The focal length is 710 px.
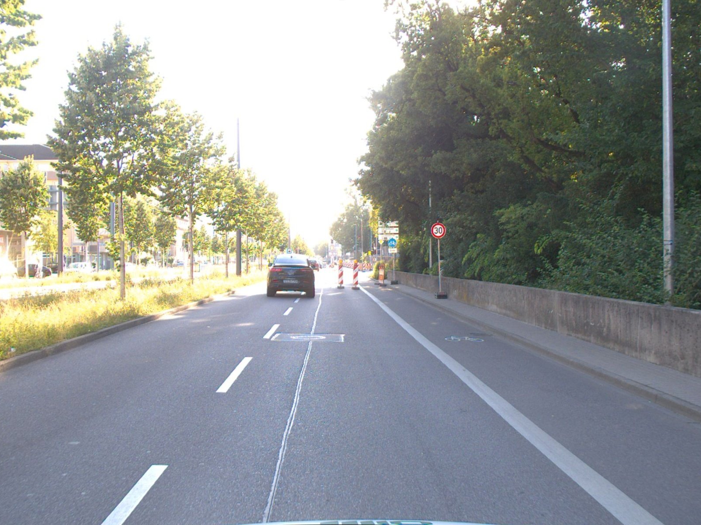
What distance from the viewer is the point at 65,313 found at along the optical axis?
14643 mm

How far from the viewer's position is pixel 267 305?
78.9 feet

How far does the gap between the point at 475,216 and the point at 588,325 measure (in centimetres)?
1206

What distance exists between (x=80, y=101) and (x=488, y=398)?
47.0ft

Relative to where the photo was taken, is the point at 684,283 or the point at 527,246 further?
the point at 527,246

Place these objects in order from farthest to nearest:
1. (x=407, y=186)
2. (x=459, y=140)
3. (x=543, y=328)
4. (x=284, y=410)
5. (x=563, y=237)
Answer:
(x=407, y=186) > (x=459, y=140) > (x=563, y=237) > (x=543, y=328) > (x=284, y=410)

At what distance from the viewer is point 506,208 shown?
2373 cm

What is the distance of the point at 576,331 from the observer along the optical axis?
13.7 metres

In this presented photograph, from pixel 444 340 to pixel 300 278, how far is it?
1456 cm

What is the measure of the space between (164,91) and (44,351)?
1036 cm

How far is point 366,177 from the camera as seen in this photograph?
44.1m

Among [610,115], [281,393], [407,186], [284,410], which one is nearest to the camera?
[284,410]

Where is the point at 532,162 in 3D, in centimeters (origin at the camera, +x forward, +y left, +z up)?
(2166, -556, 290)

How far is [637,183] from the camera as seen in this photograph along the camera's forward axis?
1563cm

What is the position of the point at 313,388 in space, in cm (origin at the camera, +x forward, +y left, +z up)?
(857, 45, -146)

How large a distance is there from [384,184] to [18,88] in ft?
107

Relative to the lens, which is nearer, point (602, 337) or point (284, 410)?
point (284, 410)

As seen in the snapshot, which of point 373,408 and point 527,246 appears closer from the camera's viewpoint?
point 373,408

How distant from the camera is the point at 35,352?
1034cm

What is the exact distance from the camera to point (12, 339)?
1033 centimetres

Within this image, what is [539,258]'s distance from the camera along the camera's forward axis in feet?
65.1

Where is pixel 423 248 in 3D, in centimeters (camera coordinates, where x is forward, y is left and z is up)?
(4490, -462, 84)

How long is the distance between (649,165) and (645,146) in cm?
51
